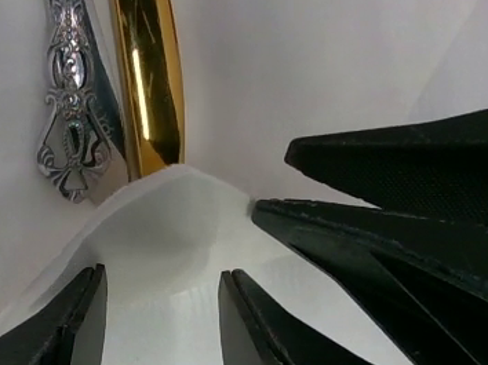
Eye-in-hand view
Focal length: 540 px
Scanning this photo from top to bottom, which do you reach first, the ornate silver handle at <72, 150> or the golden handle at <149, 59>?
the golden handle

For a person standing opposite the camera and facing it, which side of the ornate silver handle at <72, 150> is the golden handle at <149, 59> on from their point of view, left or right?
left

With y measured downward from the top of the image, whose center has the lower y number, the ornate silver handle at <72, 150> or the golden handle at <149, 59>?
the golden handle

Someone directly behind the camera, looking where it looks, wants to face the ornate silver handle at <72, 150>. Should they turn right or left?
left

